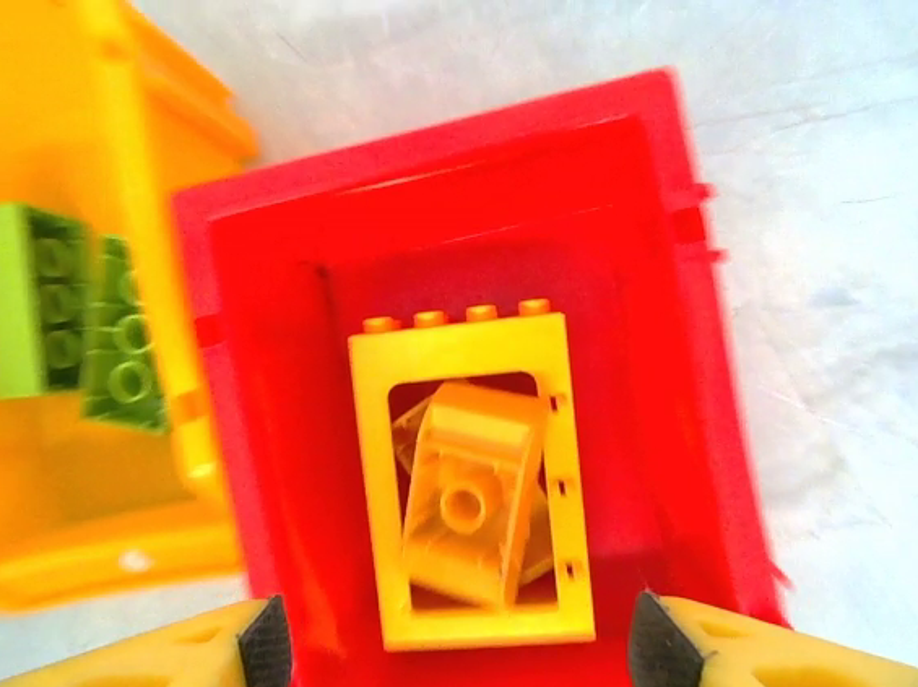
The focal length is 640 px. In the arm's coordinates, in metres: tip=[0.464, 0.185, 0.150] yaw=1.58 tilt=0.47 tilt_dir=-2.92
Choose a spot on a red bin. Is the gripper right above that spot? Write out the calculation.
Red bin: at (692, 325)
Spot straight below the gripper: (490, 519)
Gap right in the picture ≈ 0.046 m
Gap up in the picture ≈ 0.049 m
Picture right, in the arm's axes = (cos(yaw), sin(yaw)) = (cos(1.58), sin(1.58)) = (-0.009, 1.000)
Picture up, in the arm's axes = (-sin(yaw), cos(yaw)) = (-1.000, -0.009)
Move = gap right × picture right + gap up × picture up = 0.046 × (-0.009, 1.000) + 0.049 × (-1.000, -0.009) = (-0.049, 0.046) m
Goal = tip + move = (0.464, 0.185) + (-0.049, 0.046) = (0.415, 0.231) m
Length of the move = √((-0.049)² + 0.046²) = 0.067 m
Lined up (within 0.02 m)? 0.067 ≥ 0.02, so no
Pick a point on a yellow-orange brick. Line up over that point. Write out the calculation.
Yellow-orange brick: at (465, 488)
Spot straight below the gripper: (490, 519)
Gap right in the picture ≈ -0.007 m
Gap up in the picture ≈ 0.008 m
Picture right, in the arm's axes = (cos(yaw), sin(yaw)) = (cos(1.58), sin(1.58)) = (-0.009, 1.000)
Picture up, in the arm's axes = (-sin(yaw), cos(yaw)) = (-1.000, -0.009)
Move = gap right × picture right + gap up × picture up = -0.007 × (-0.009, 1.000) + 0.008 × (-1.000, -0.009) = (-0.008, -0.007) m
Goal = tip + move = (0.464, 0.185) + (-0.008, -0.007) = (0.456, 0.178) m
Length of the move = √((-0.008)² + (-0.007)²) = 0.011 m
Lined up to begin with (within 0.02 m)? 0.011 < 0.02, so yes
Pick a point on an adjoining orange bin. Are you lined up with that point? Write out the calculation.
Adjoining orange bin: at (140, 146)
Spot straight below the gripper: (490, 519)
Gap right in the picture ≈ -0.081 m
Gap up in the picture ≈ 0.095 m
Picture right, in the arm's axes = (cos(yaw), sin(yaw)) = (cos(1.58), sin(1.58)) = (-0.009, 1.000)
Picture up, in the arm's axes = (-sin(yaw), cos(yaw)) = (-1.000, -0.009)
Move = gap right × picture right + gap up × picture up = -0.081 × (-0.009, 1.000) + 0.095 × (-1.000, -0.009) = (-0.094, -0.082) m
Goal = tip + move = (0.464, 0.185) + (-0.094, -0.082) = (0.370, 0.103) m
Length of the move = √((-0.094)² + (-0.082)²) = 0.125 m
Lined up (within 0.02 m)? 0.125 ≥ 0.02, so no
